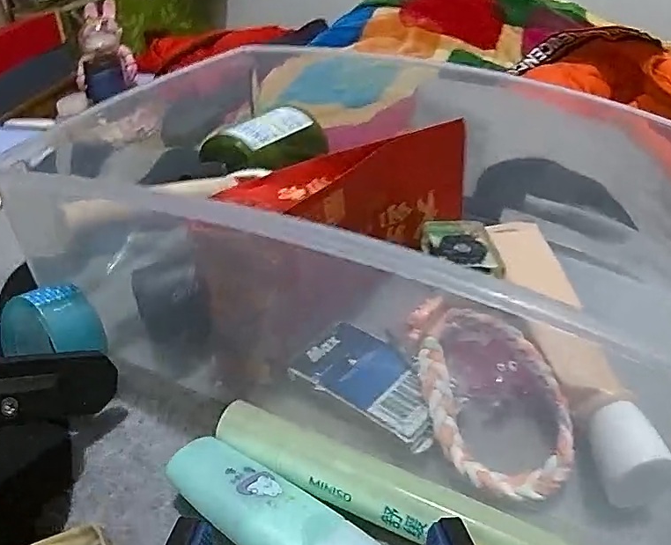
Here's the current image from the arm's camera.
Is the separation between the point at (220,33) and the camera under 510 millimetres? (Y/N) N.
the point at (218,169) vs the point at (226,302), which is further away The point at (218,169).
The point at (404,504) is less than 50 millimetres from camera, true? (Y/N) N.
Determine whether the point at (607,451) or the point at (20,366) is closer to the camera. The point at (607,451).
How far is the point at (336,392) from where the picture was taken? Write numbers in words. One hundred twenty-eight millimetres.
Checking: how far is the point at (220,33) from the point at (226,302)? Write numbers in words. One thousand two hundred twenty-two millimetres.
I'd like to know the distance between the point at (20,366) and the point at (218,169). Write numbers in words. One hundred thirty-three millimetres.
